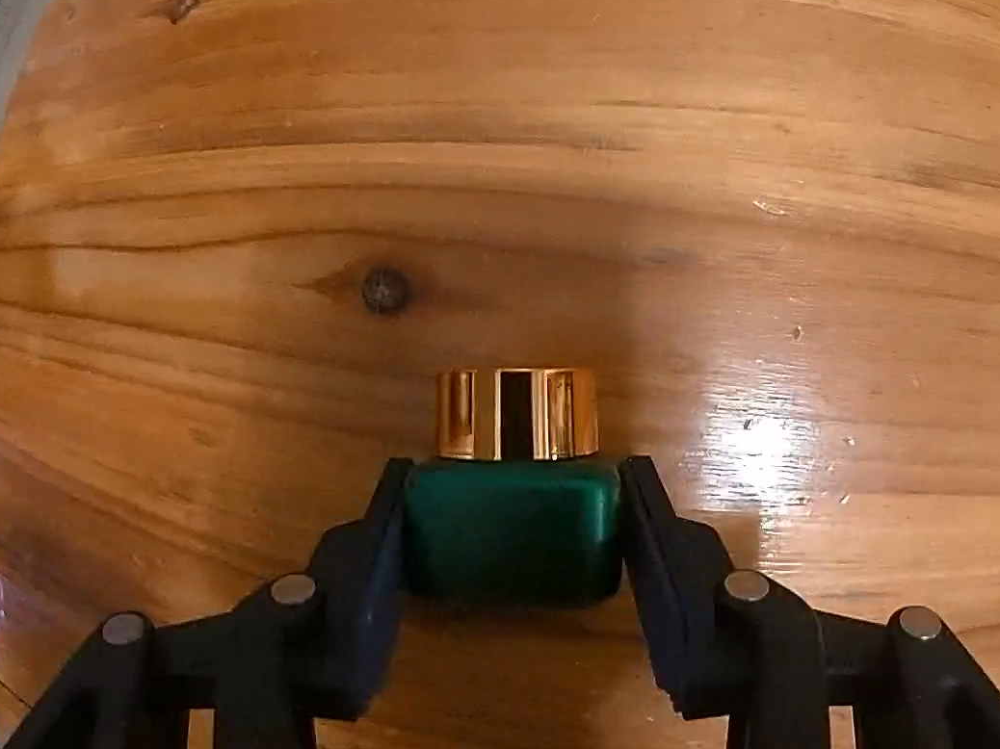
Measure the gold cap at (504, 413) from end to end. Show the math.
Actual span ≈ 2.9 cm
Edge pixels: (437, 413), (595, 413)
Apparent span = 595 - 437 = 158 px
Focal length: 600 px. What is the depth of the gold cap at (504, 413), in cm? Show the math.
Depth = focal length * actual span / apparent span = 600 * 2.9 / 158 = 11.0 cm
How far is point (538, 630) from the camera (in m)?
0.123
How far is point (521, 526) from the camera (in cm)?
9.4
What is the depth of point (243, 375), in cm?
14.1
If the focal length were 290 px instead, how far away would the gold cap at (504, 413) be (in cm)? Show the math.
Depth = focal length * actual span / apparent span = 290 * 2.9 / 158 = 5.3 cm
